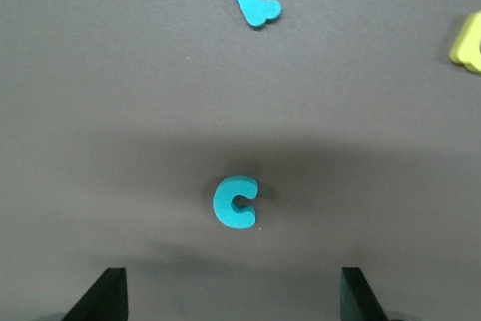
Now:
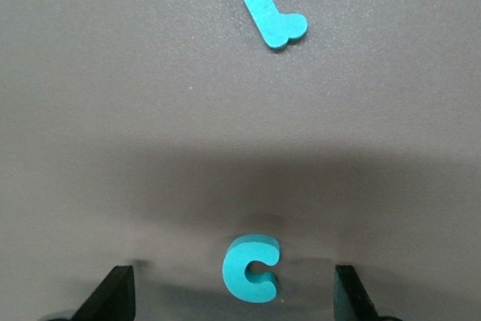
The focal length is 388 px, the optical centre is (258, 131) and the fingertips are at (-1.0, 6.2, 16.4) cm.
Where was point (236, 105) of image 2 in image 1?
[224, 72]
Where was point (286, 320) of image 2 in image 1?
[264, 247]
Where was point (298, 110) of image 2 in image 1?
[274, 76]
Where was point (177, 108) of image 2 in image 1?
[176, 74]
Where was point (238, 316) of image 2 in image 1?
[224, 252]
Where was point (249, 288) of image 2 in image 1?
[234, 217]
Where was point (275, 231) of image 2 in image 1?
[255, 174]
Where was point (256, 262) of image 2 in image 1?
[240, 196]
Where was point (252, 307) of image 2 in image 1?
[237, 234]
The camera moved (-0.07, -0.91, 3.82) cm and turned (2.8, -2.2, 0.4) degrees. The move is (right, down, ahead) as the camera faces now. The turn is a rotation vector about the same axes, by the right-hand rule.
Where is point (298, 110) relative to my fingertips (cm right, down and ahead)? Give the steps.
In image 1: (274, 76)
Lens distortion: small
With the camera's turn undone = (274, 76) rotated by (-2.8, 2.2, -0.4) degrees = (289, 95)
Shift in y = 95 - 110 = -15 px
Pixels from centre = 95 - 131 = -36 px
Depth = (focal length * move down - pixels from centre * move ahead) / shift = (388 * (-0.91) - (-36) * 3.82) / (-15) = (-353.08 - (-137.52)) / (-15) = -215.56 / (-15) = 14.4 cm
Right of the camera = (x - centre x) * depth / focal length = (298 - 258) * 14.4 / 388 = 1.5 cm
Down from the camera = (y - centre y) * depth / focal length = (110 - 131) * 14.4 / 388 = -0.8 cm
Offset = (right, down, depth) - fingertips = (1.5, -0.8, 14.4) - (-1.0, 6.2, 16.4) = (2.5, -7.0, -2.0) cm
Between the fingers? no
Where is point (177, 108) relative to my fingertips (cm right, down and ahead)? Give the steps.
In image 1: (176, 74)
Lens distortion: small
With the camera's turn undone = (176, 74) rotated by (-2.8, 2.2, -0.4) degrees = (192, 94)
Shift in x = 192 - 177 = 15 px
Pixels from centre = 192 - 258 = -66 px
Depth = (focal length * move right - pixels from centre * move ahead) / shift = (388 * (-0.07) - (-66) * 3.82) / 15 = (-27.16 - (-252.12)) / 15 = 224.96 / 15 = 15.0 cm
Right of the camera = (x - centre x) * depth / focal length = (177 - 258) * 15.0 / 388 = -3.1 cm
Down from the camera = (y - centre y) * depth / focal length = (108 - 131) * 15.0 / 388 = -0.9 cm
Offset = (right, down, depth) - fingertips = (-3.1, -0.9, 15.0) - (-1.0, 6.2, 16.4) = (-2.1, -7.1, -1.4) cm
Between the fingers? no
